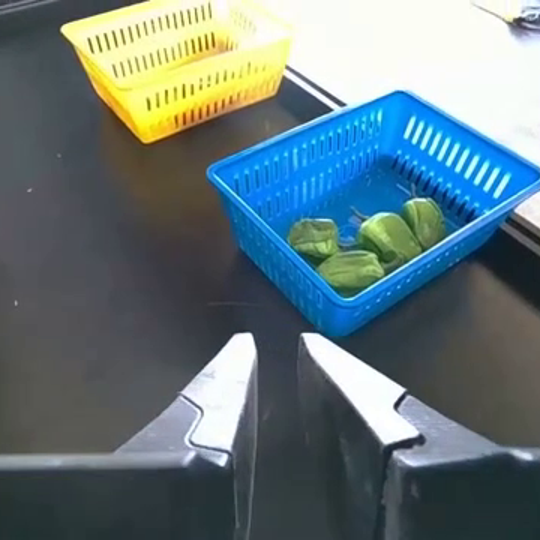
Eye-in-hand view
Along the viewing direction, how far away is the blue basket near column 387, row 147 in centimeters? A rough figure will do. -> Around 33 cm
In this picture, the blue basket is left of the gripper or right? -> Right
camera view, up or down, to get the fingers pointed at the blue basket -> Up
